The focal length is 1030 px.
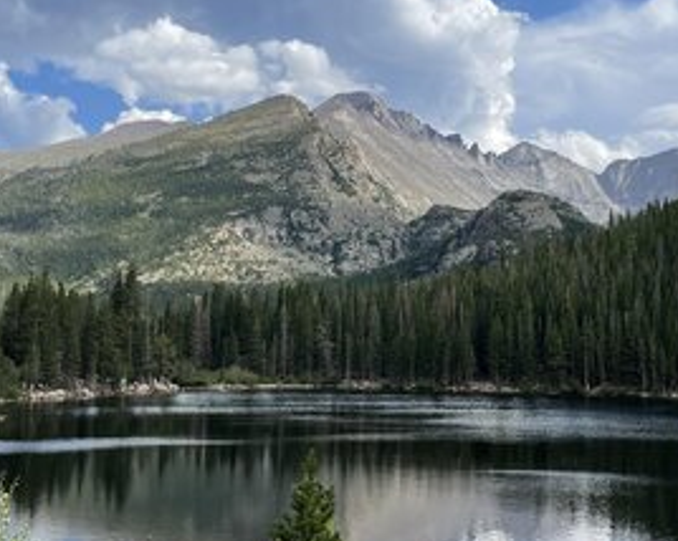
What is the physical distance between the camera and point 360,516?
254 feet

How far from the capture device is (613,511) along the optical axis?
248 ft

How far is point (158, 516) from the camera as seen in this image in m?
79.1

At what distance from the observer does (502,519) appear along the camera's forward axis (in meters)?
75.3

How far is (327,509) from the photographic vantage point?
1012 inches
